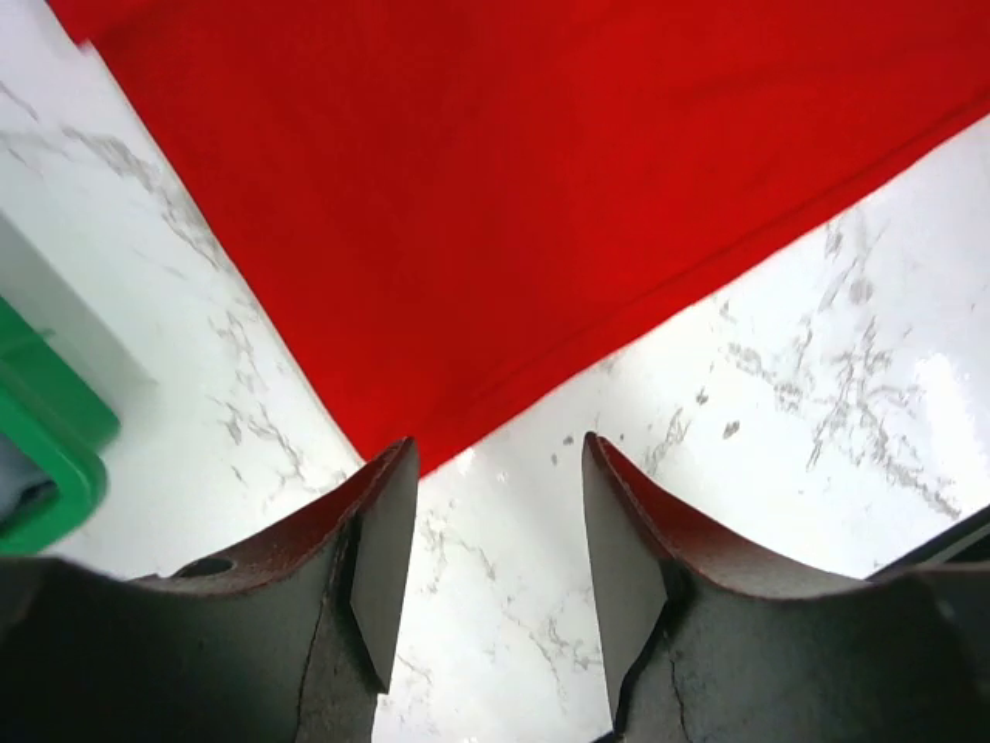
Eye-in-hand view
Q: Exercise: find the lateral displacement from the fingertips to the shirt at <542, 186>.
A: 0.019 meters right
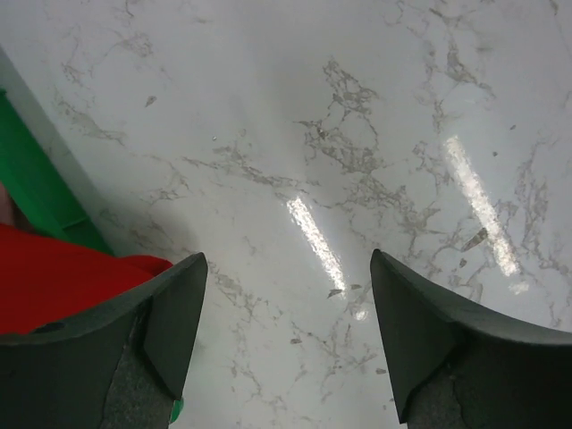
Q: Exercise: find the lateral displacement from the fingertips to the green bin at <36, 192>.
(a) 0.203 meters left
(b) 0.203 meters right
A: (a) 0.203 meters left
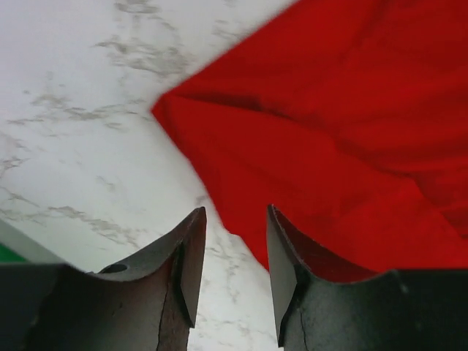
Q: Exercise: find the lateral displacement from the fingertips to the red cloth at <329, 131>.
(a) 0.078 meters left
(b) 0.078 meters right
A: (b) 0.078 meters right
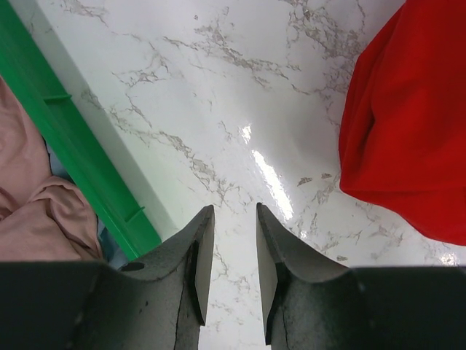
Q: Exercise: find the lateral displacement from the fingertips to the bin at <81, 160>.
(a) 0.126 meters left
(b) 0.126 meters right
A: (a) 0.126 meters left
